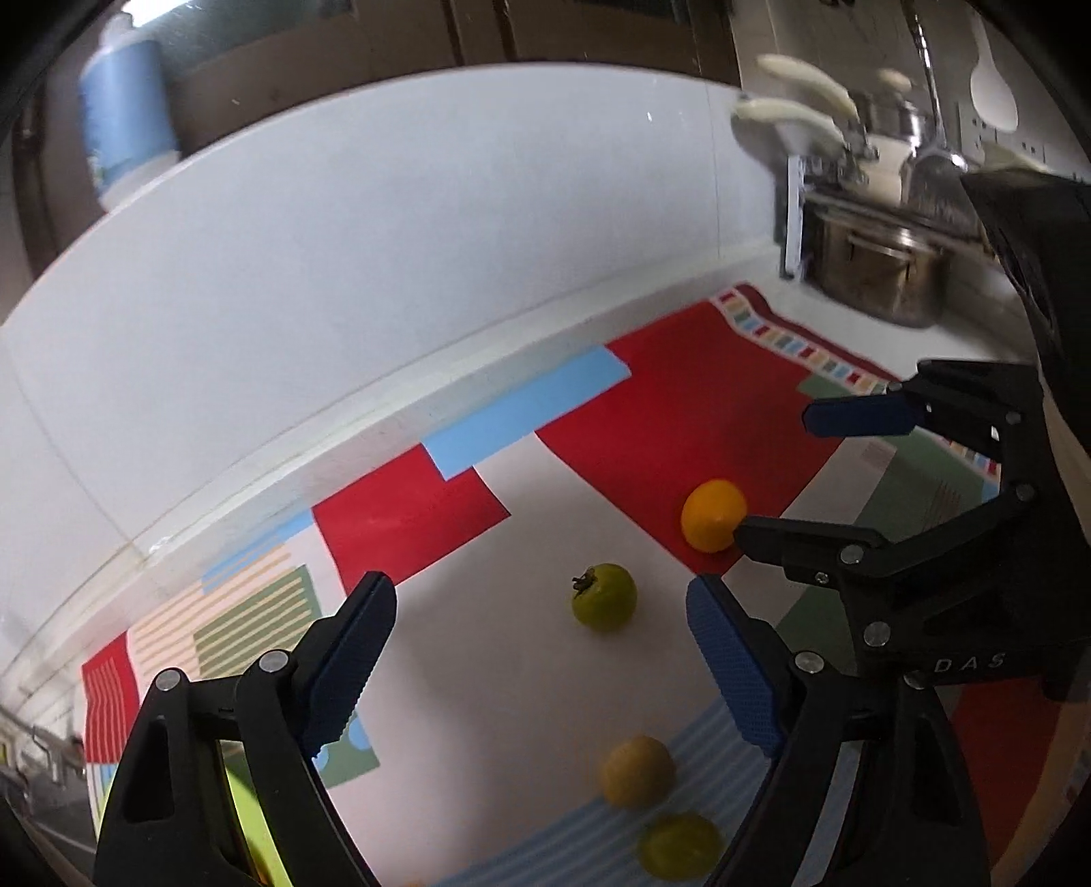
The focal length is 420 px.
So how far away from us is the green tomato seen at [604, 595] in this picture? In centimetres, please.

Approx. 16.4 cm.

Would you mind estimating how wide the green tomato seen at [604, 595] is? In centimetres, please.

Approx. 2.7 cm.

